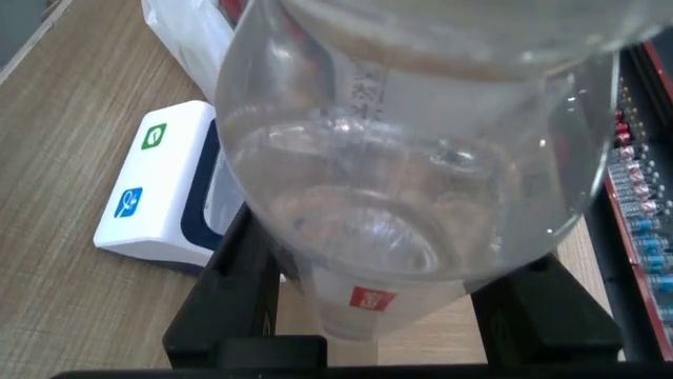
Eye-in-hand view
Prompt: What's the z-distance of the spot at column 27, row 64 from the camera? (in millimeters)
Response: 181 mm

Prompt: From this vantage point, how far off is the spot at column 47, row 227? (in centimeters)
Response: 17.7 cm

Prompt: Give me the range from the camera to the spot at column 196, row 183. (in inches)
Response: 7.7 in

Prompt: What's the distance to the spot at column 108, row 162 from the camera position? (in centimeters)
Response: 20.9 cm

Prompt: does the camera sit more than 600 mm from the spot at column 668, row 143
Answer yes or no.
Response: Yes

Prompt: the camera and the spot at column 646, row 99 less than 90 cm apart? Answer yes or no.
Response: No

